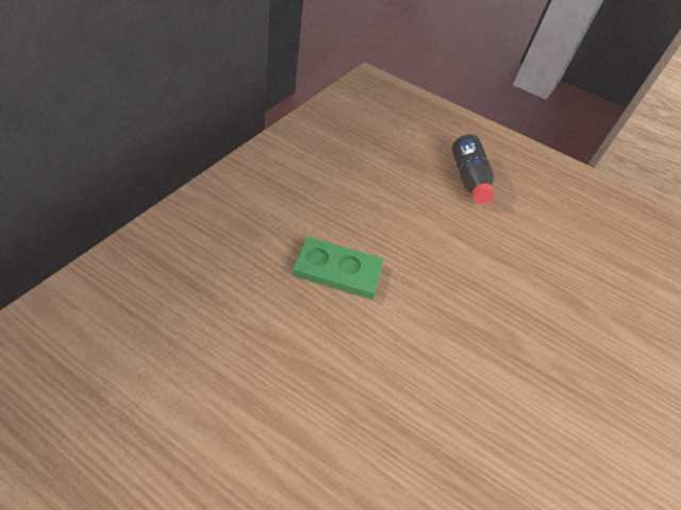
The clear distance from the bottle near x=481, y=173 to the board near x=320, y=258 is 19.8 cm.
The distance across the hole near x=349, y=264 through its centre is 3.0 cm.
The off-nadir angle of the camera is 41°.
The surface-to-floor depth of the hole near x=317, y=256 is 0.6 cm.
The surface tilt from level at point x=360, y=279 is 0°.
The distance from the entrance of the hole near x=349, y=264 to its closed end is 0.6 cm.
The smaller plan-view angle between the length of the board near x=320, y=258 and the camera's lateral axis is 14°.
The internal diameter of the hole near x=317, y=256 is 3.0 cm.
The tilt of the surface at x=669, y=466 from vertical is 90°.
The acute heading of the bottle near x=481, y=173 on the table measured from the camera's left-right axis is 87°.
